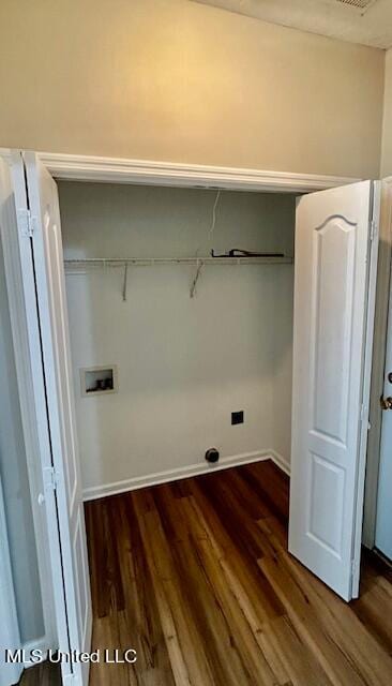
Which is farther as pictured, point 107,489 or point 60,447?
point 107,489

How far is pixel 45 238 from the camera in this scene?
3.65 feet

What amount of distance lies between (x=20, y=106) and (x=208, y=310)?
1.80 meters

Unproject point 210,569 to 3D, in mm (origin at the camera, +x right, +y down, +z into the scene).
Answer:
(82, 1283, 2096)

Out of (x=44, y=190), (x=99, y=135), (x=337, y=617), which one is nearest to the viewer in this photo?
(x=44, y=190)

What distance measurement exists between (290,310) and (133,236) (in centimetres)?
131

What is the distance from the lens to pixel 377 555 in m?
2.15

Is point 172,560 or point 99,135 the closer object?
point 99,135

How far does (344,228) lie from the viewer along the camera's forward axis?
1642 mm

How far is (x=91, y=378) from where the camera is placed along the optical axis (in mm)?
2633

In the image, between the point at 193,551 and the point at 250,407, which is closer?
the point at 193,551

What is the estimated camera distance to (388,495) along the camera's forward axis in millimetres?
2057

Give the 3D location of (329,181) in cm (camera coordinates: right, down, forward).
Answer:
(66, -79, 182)

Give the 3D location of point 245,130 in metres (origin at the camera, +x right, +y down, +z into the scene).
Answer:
(0.22, -0.93, 1.62)

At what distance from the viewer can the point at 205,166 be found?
157cm

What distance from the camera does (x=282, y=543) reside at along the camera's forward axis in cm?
227

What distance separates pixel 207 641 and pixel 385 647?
784mm

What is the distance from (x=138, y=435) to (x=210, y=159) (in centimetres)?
200

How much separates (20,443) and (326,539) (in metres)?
1.58

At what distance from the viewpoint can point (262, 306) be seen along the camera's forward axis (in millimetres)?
3018

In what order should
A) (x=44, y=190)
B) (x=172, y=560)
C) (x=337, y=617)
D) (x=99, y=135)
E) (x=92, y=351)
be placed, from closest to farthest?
(x=44, y=190), (x=99, y=135), (x=337, y=617), (x=172, y=560), (x=92, y=351)

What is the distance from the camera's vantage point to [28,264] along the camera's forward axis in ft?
3.43

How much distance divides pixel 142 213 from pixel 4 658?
2438mm
